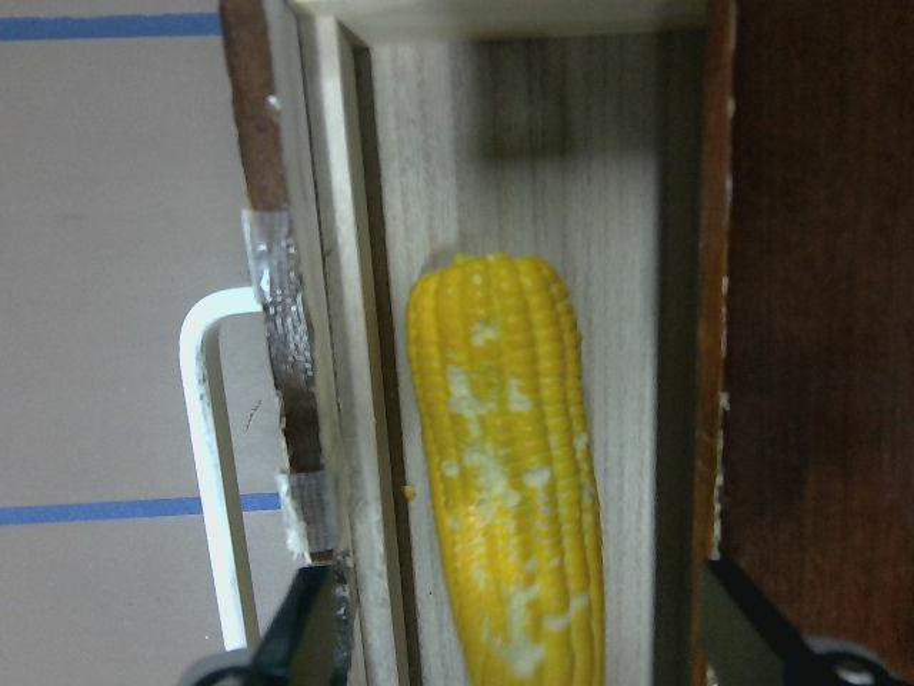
Prompt: Please estimate how far the white bent bar lies ahead of the gripper tips along its pointing axis. I need it in cm.
Response: Still 3.2 cm.

Prompt: Horizontal and vertical move so the jaws point at the white bent bar? I need it in cm.
Response: Go 8.6 cm to the left and 4.9 cm up.

